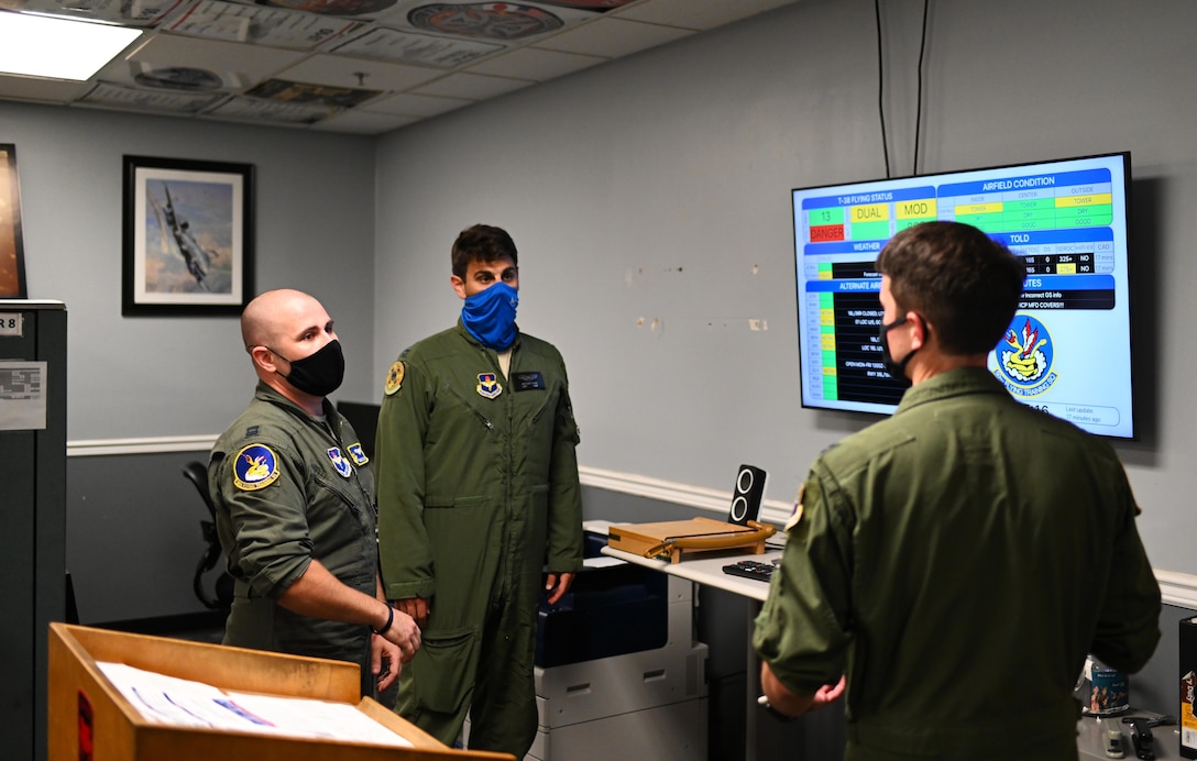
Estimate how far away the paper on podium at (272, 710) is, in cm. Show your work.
Edge pixels: (117, 690), (410, 741)
Actual size: about 31.6 cm
Size in pixels = sqrt((410 - 117)^2 + (741 - 690)^2) = 297 px
Focal length: about 1120 px
Distance from the camera = focal length * actual size / size in pixels = 1120 * 31.6 / 297 = 119.2 cm
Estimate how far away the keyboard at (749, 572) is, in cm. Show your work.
Edge pixels: (722, 566), (772, 573)
Actual size: about 13.3 cm
Size in pixels = sqrt((772 - 722)^2 + (573 - 566)^2) = 50 px
Distance from the camera = focal length * actual size / size in pixels = 1120 * 13.3 / 50 = 297.9 cm
